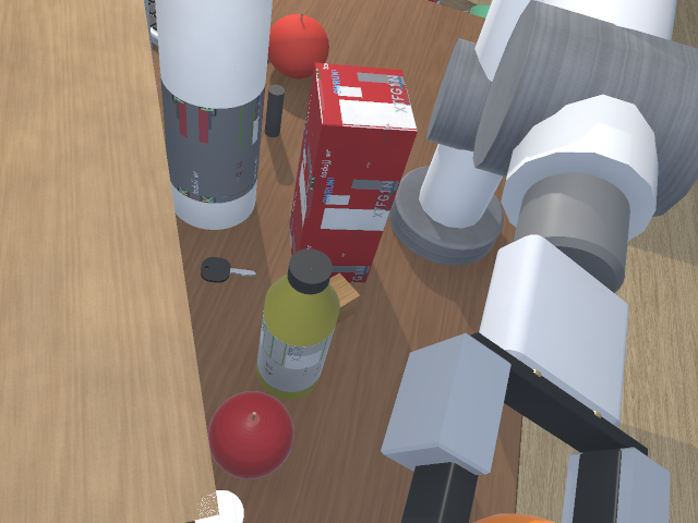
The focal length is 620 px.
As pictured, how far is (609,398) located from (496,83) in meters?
0.197

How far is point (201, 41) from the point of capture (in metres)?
0.455

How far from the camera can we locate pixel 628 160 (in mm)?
272

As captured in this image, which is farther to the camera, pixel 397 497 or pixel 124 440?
pixel 397 497

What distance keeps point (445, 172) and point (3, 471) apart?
0.456 m

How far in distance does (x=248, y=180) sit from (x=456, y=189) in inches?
7.91

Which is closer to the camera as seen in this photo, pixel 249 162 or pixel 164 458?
pixel 164 458

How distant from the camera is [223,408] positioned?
1.517 feet

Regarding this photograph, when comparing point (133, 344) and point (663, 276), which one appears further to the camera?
point (663, 276)

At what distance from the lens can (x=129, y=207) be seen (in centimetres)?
31.3

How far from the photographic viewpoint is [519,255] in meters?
0.255

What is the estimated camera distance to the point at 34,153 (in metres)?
0.323

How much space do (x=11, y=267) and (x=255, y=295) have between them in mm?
314

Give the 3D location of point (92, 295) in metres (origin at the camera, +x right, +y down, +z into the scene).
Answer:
(-0.116, 0.015, 0.279)

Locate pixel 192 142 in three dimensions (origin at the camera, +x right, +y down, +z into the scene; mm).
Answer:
(-135, -103, 534)

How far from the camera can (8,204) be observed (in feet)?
0.987

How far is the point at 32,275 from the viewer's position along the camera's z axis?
0.280 meters
